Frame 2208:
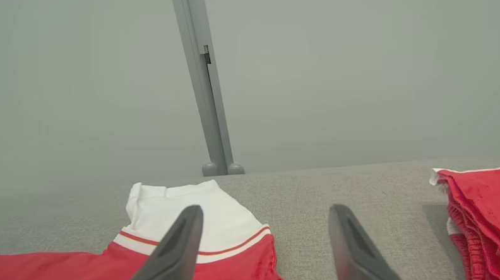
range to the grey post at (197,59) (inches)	26.9
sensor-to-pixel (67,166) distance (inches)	32.0
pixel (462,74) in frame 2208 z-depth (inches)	24.2
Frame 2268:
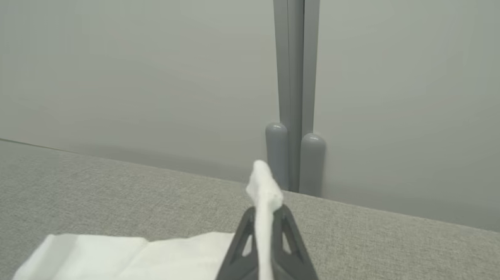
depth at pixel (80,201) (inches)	9.3
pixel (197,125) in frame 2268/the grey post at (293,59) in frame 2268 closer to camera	grey post at (293,59) in frame 2268
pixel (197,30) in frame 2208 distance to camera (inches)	25.7
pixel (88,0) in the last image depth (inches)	21.2
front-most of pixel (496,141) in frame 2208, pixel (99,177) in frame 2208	pixel (496,141) in frame 2208
